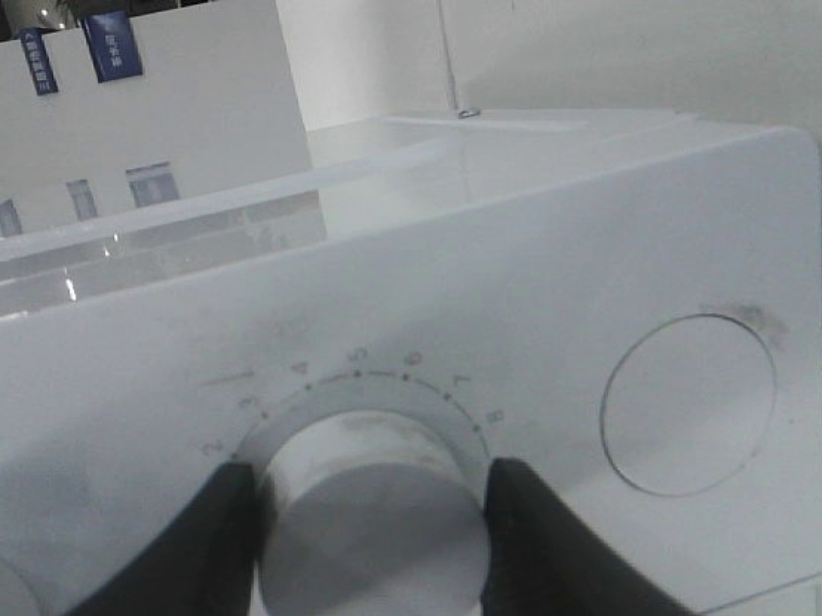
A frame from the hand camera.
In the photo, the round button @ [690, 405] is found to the right of the gripper.
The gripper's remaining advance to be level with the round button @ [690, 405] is 0.021 m.
